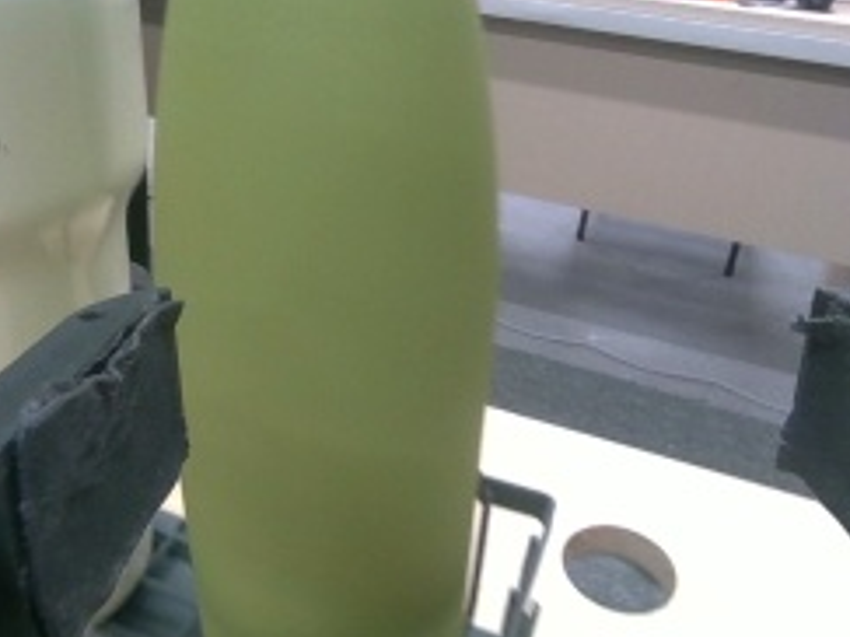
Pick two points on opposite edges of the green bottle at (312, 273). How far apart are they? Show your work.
Real size ≈ 6.2 cm
Edge pixels: (159, 273), (494, 273)
Apparent size = 494 − 159 = 335 px
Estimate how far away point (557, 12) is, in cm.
136.0
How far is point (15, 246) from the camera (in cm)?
16.6
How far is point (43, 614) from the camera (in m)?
0.067
